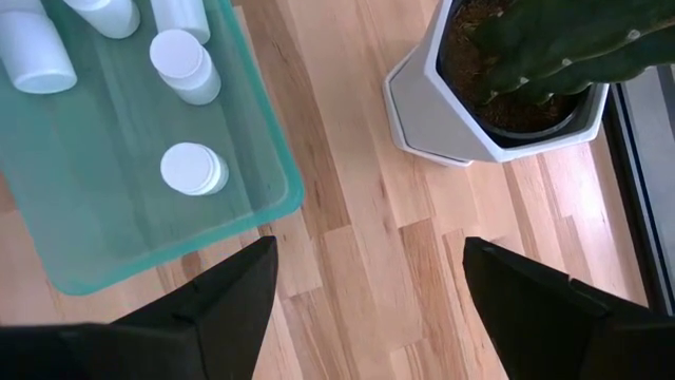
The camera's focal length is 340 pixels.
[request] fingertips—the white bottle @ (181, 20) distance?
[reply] Estimated at 10.5 inches.
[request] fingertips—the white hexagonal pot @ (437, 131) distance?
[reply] Estimated at 6.7 inches.
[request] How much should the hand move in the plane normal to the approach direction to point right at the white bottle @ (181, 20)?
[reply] Move the gripper 5.6 inches to the left and 3.4 inches up.
